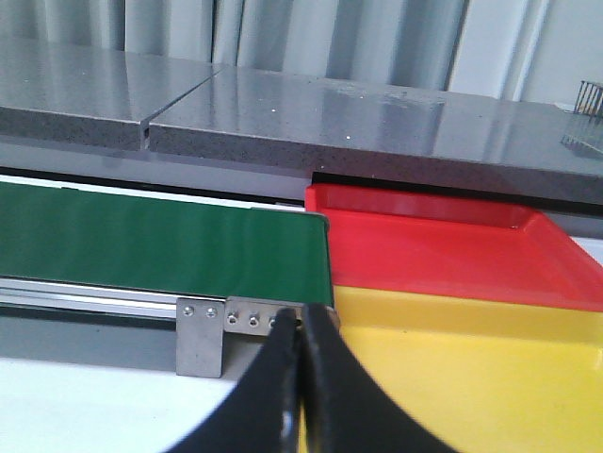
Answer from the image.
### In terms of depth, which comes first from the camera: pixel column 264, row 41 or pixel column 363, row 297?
pixel column 363, row 297

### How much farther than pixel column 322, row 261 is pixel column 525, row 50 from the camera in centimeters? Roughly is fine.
73 centimetres

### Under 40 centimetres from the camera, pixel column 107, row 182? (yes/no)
no

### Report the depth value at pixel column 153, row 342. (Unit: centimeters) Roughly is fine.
37 centimetres

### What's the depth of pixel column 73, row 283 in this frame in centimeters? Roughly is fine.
32 centimetres

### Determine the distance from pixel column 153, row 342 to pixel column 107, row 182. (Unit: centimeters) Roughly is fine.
34 centimetres

